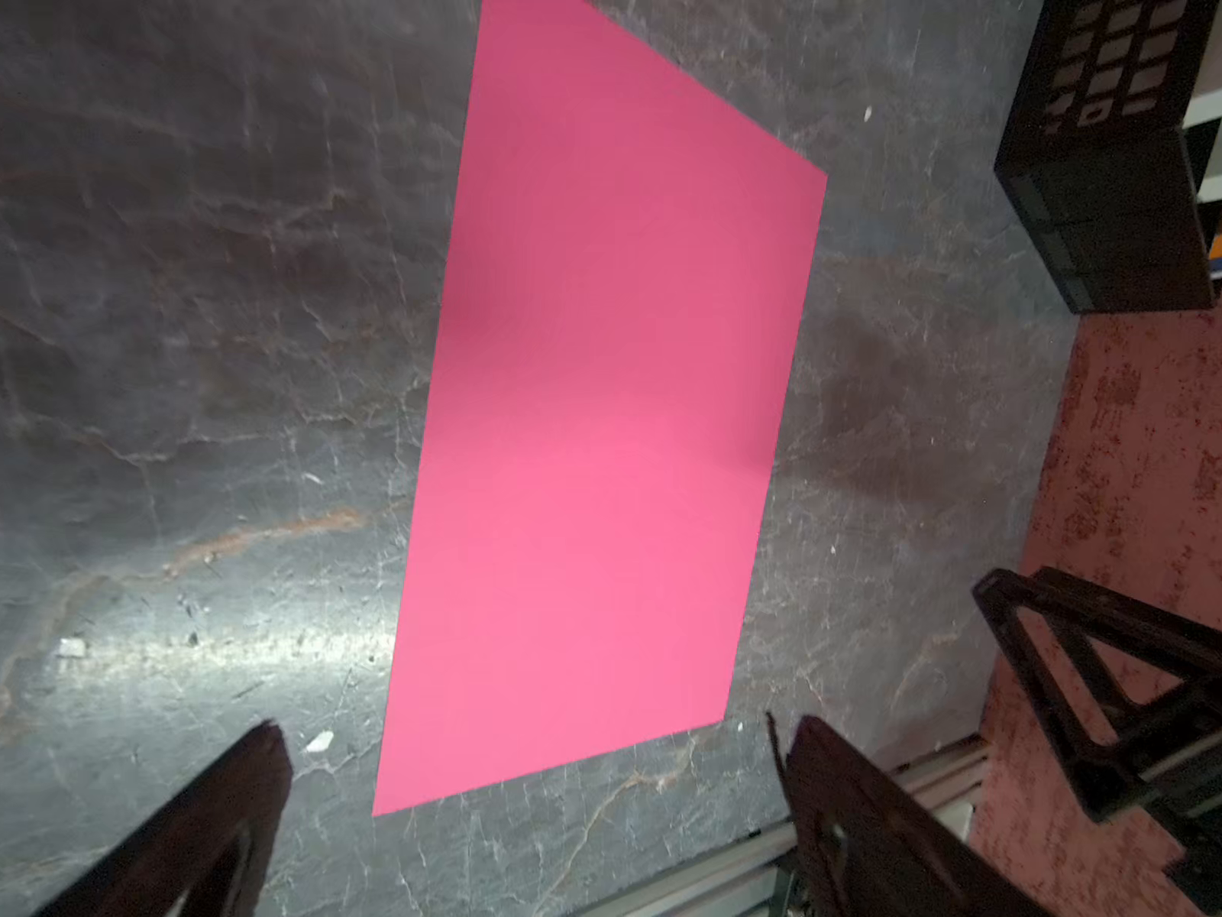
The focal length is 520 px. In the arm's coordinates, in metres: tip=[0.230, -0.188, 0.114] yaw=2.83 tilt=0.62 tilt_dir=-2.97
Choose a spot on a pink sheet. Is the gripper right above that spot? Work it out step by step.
Pink sheet: at (635, 231)
Going straight down, the gripper lands at: (377, 556)
Offset right in the image ≈ 0.116 m
Offset up in the image ≈ 0.113 m
Image right, in the arm's axes = (cos(yaw), sin(yaw)) = (cos(2.83), sin(2.83)) = (-0.952, 0.307)
Image up, in the arm's axes = (-sin(yaw), cos(yaw)) = (-0.307, -0.952)
Move = offset right × image right + offset up × image up = 0.116 × (-0.952, 0.307) + 0.113 × (-0.307, -0.952) = (-0.145, -0.072) m
New position = tip + move = (0.230, -0.188) + (-0.145, -0.072) = (0.085, -0.260) m
Distance to move = √((-0.145)² + (-0.072)²) = 0.162 m
Lined up (within 0.02 m)? 0.162 ≥ 0.02, so no
